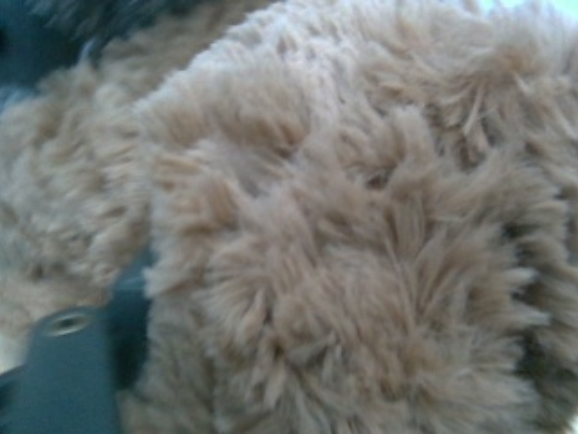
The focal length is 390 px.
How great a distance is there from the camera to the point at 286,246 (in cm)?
6.3

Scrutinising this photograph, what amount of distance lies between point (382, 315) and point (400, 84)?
1.52 inches

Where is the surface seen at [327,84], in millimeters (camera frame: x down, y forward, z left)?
(-24, 69, -7)

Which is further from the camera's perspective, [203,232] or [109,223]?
[109,223]

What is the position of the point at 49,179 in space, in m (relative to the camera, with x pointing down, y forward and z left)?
(-0.010, 0.112, 0.067)

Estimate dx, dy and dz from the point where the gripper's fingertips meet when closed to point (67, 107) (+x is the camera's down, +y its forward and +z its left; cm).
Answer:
(-3.8, 0.3, 7.7)

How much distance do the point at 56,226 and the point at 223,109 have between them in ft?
0.21

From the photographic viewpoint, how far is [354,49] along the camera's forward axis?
0.07m

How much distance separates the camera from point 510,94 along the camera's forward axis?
0.06 metres

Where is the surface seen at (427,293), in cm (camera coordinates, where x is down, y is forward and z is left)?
(1.2, 6.0, -2.2)

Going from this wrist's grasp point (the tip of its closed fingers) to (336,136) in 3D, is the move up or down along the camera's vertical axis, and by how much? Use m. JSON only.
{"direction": "up", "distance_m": 0.020}

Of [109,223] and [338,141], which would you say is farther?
[109,223]

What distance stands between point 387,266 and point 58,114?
4.17 inches

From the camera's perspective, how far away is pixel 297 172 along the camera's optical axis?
0.219 feet

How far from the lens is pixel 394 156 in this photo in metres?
0.06

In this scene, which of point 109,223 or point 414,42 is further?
point 109,223

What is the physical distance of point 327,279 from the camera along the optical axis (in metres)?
0.06

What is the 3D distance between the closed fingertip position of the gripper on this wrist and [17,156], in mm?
99

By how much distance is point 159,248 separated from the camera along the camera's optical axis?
7.0 centimetres

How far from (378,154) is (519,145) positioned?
2.3 centimetres

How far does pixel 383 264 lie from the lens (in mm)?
62

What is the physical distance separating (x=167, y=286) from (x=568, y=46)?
7.9 centimetres

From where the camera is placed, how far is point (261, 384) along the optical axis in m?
0.06

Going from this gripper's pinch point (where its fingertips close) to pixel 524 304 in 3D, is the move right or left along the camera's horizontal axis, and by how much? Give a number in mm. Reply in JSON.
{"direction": "right", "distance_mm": 24}
